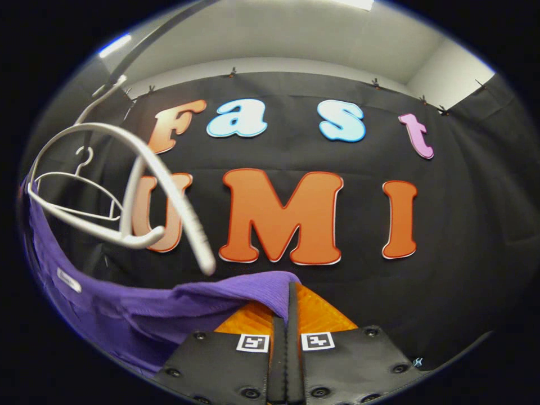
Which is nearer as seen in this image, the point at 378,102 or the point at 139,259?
the point at 139,259

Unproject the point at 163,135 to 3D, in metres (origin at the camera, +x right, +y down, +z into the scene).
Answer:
(-0.476, -0.337, 0.647)

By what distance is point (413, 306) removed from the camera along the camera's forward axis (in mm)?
423

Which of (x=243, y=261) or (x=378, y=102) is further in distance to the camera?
(x=378, y=102)

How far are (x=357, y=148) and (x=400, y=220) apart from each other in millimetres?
337

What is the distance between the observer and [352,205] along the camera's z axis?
1.766ft

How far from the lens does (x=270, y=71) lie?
0.741m

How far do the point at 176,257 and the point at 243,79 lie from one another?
983 millimetres

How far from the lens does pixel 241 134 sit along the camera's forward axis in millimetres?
621

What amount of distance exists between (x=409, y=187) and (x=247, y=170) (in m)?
0.607

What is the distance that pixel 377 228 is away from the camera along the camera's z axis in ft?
1.694

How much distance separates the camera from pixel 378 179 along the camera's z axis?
1.808ft

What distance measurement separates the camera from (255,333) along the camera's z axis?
0.232 feet

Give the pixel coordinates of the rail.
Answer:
[139, 48]

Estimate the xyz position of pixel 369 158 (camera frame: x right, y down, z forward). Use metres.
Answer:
(0.358, -0.184, 0.570)

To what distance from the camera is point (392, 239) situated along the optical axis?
0.502m

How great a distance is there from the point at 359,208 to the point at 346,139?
0.298 metres

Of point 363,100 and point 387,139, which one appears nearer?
point 387,139
